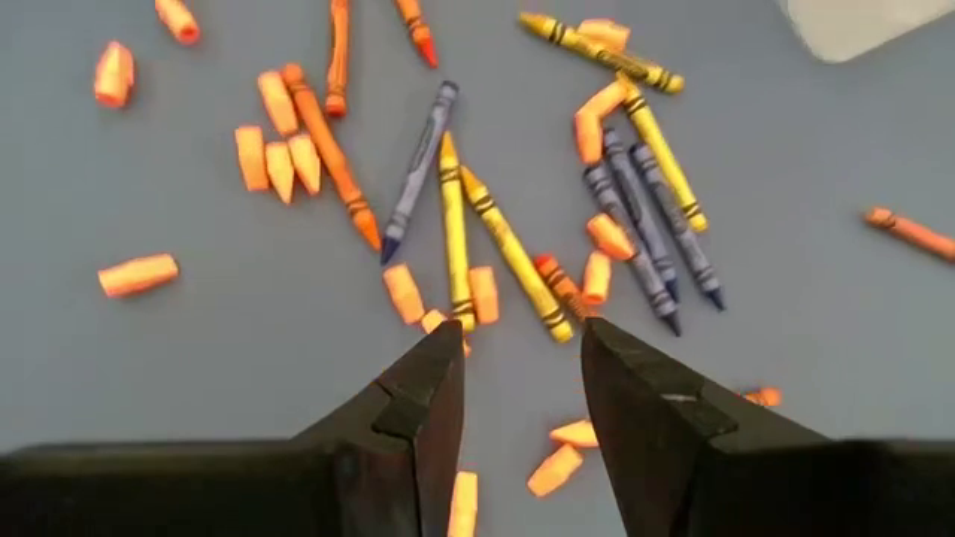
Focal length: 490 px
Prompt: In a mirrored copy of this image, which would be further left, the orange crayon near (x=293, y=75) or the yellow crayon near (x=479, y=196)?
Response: the yellow crayon

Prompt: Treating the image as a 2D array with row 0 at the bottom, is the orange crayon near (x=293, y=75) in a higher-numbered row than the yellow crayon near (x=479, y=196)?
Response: yes

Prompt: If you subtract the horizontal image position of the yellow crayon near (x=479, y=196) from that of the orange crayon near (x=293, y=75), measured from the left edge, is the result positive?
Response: no

